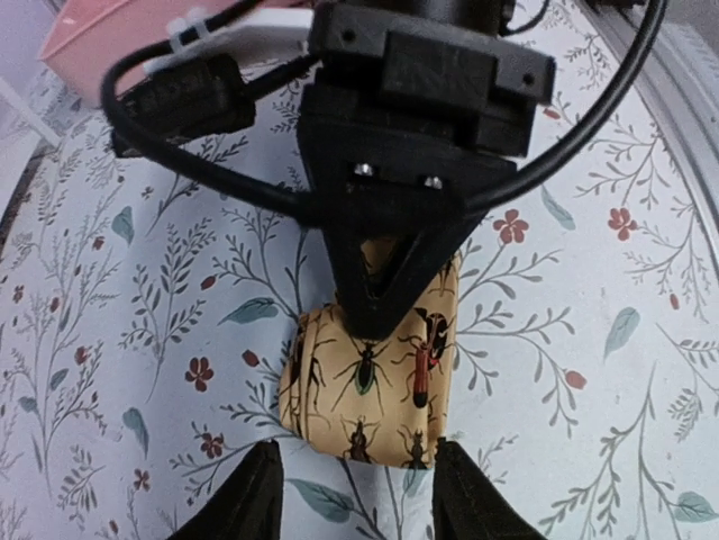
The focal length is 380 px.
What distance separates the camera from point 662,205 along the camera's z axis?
0.539ft

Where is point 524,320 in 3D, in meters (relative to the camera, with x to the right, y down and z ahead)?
(0.074, 0.024, 0.158)

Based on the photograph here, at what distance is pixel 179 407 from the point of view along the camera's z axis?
16.8 cm

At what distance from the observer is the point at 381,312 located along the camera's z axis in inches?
5.28

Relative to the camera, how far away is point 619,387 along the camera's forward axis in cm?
13.6

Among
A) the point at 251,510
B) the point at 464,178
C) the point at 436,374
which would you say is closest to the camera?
the point at 251,510

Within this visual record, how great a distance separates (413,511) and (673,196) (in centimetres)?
21.3

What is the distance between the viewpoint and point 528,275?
0.542ft

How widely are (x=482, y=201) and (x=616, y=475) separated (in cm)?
13.3

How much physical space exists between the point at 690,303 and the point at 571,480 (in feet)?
0.351

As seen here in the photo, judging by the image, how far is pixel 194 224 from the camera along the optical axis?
0.210 meters

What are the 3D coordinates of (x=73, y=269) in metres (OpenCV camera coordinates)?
(-0.197, 0.003, 0.218)

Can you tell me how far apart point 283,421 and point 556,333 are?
12.1 centimetres

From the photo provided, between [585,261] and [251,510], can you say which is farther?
[585,261]

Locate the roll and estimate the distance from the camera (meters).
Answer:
[371, 384], 0.126 meters

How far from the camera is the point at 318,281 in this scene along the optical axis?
0.597 feet

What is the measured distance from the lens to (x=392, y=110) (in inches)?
3.98

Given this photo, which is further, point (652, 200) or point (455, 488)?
point (652, 200)
